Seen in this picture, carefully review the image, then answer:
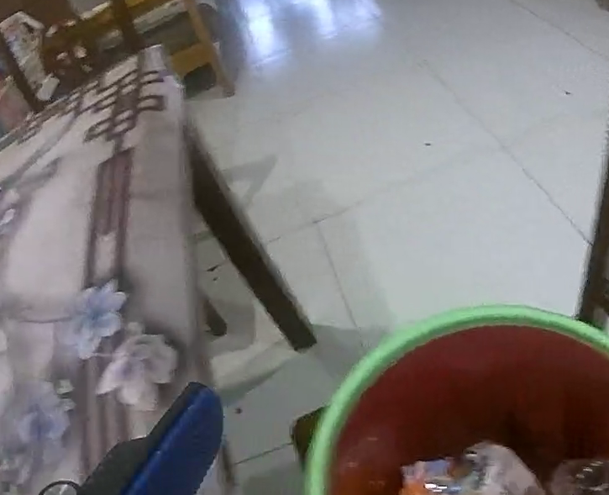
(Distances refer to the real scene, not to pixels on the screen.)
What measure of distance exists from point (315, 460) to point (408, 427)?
0.116 meters

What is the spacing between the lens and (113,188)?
0.475m

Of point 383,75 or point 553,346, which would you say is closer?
point 553,346

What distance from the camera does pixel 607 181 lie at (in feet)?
1.393

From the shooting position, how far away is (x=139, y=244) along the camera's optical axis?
1.321 ft

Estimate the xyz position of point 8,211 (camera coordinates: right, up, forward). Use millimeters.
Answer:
(-358, 41, 544)

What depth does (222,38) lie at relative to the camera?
2.673 metres

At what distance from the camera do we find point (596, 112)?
1.393 m

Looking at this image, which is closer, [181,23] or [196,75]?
[181,23]

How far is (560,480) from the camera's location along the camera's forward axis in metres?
0.341

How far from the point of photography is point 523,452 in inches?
16.17

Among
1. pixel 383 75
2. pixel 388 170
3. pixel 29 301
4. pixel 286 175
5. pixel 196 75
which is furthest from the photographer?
pixel 196 75

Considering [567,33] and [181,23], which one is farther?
[181,23]

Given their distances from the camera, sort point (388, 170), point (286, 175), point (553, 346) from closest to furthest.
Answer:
1. point (553, 346)
2. point (388, 170)
3. point (286, 175)

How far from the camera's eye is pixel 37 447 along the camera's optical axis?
0.306 meters

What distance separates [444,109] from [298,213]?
1.978 ft

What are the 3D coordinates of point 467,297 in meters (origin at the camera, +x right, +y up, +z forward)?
(0.368, -0.114, 1.132)

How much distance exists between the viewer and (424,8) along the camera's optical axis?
7.263ft

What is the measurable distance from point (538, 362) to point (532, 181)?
1077 mm

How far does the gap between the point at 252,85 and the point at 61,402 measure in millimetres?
1996

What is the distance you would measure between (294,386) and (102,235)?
2.593ft

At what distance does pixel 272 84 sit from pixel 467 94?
84.4cm

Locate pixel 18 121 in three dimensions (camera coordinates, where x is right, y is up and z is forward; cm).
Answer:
(-92.6, 37.9, 141.9)
